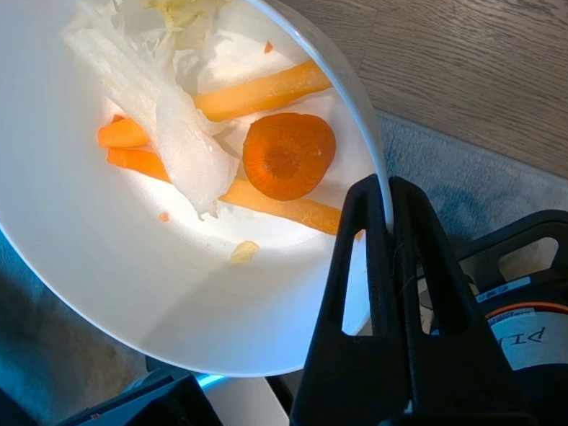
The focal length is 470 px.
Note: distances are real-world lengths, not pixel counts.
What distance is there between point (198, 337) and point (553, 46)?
0.680m

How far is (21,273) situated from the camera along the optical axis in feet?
3.573

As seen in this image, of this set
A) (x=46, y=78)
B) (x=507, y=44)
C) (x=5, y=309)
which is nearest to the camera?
(x=46, y=78)

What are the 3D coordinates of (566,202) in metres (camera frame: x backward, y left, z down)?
(-0.677, -0.446, -0.017)

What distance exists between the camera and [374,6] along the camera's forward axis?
687mm

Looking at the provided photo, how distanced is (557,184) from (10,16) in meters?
0.745

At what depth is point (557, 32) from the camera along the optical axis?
615 millimetres

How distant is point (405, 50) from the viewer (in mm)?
693

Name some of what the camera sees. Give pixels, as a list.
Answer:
- scraps [193,151]
- dish [65,235]

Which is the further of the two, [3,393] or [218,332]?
[3,393]

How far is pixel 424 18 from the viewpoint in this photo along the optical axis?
2.197 ft

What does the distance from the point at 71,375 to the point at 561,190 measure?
1.123 metres

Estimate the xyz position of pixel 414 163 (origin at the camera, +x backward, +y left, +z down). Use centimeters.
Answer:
(-74.2, -21.5, -8.1)

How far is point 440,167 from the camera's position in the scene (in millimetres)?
731

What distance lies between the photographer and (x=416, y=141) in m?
0.729

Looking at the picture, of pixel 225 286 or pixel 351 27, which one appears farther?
pixel 351 27

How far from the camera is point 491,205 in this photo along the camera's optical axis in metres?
0.723

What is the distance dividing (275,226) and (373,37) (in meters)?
0.607
